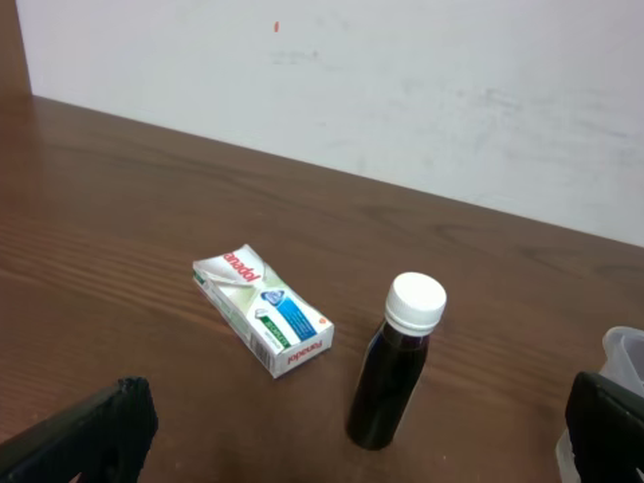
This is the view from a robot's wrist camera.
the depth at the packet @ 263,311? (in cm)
Roughly 30.7cm.

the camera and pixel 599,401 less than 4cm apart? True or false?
False.

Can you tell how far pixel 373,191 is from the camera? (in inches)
Roughly 22.9in.

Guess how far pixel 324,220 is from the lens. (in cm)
Roughly 49.5cm.

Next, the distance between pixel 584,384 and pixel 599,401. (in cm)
Roughly 0.6cm.

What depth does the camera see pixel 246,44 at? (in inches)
Roughly 22.1in.

